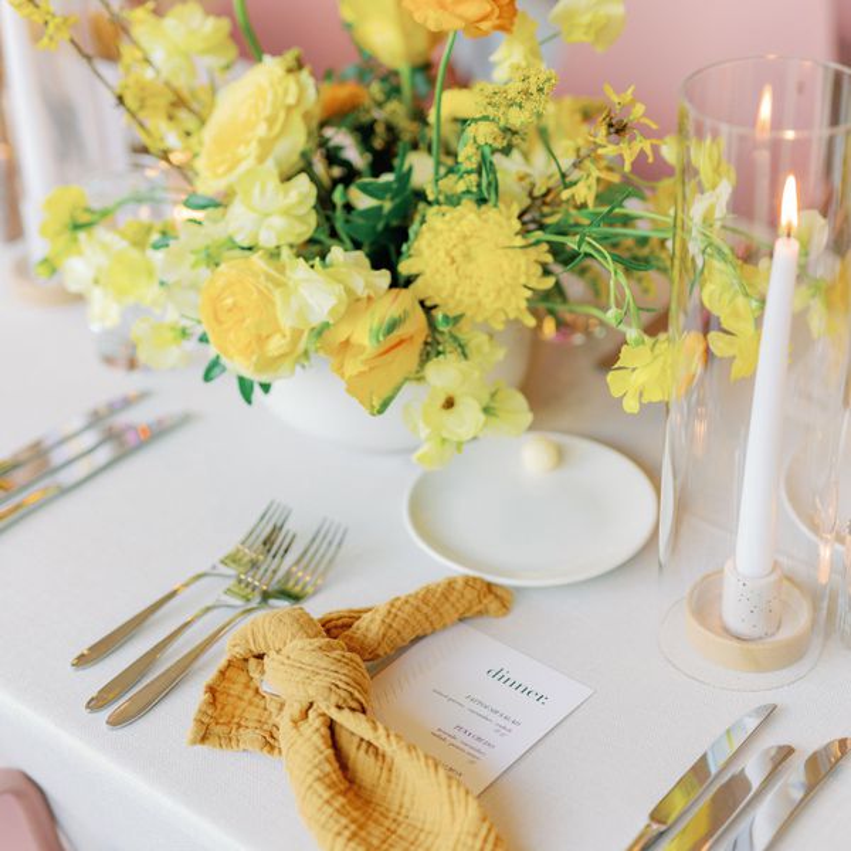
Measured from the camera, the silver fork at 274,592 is 1180 millimeters away.
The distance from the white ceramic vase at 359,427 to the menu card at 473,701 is 252 millimeters.
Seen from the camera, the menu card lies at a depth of 1092 millimeters.
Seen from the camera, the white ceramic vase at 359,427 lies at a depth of 1276 millimeters.
